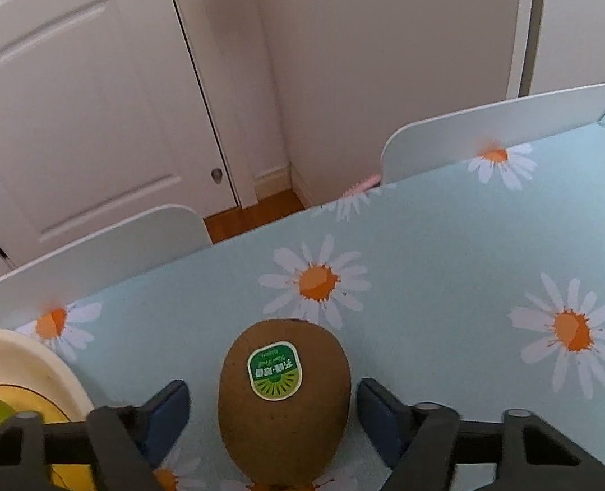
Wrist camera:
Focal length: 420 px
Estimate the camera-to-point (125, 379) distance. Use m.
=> 0.176 meters
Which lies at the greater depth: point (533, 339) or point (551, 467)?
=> point (533, 339)
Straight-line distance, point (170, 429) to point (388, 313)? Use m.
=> 0.110 meters
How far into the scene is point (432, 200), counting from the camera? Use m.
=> 0.228 meters
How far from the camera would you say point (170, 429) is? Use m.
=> 0.114 meters
